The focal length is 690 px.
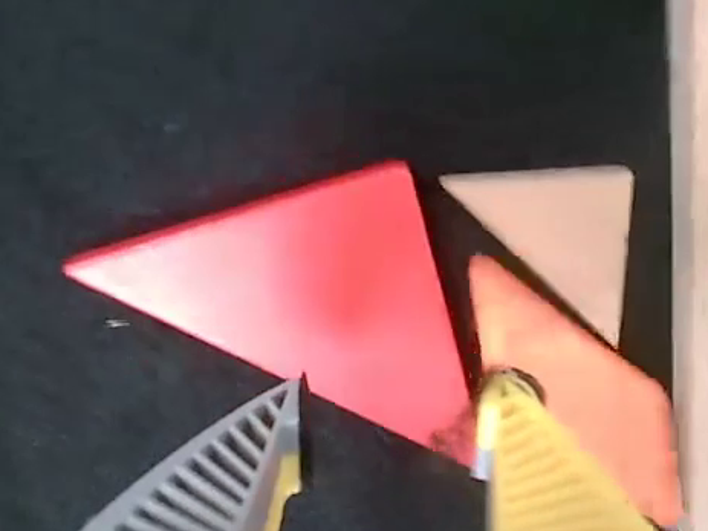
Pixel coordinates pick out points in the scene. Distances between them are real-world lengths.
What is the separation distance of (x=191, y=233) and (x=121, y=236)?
0.062ft

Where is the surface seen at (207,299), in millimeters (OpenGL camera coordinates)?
(-28, -6, -131)

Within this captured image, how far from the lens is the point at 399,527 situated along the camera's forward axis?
0.16 meters

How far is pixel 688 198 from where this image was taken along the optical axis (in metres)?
0.13

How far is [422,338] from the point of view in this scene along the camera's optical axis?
0.442ft

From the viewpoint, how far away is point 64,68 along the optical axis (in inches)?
4.98

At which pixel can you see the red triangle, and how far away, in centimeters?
(298, 280), 13.0 centimeters

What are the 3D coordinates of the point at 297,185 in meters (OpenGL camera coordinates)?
(-0.011, 0.015, -0.135)

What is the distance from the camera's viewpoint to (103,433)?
150 millimetres

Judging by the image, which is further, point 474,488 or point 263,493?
point 474,488

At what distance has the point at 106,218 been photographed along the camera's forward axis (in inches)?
5.34

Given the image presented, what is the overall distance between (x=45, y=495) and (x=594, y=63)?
5.75 inches

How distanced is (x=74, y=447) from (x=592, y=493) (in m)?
0.11

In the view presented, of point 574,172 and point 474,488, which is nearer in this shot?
point 574,172

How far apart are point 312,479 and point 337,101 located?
0.271 feet

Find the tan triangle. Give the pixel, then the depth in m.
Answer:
(560, 219), 0.136 m

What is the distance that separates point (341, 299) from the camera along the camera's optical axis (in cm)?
13.1

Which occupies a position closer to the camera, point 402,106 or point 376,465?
point 402,106

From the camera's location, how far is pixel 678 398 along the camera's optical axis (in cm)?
15.0
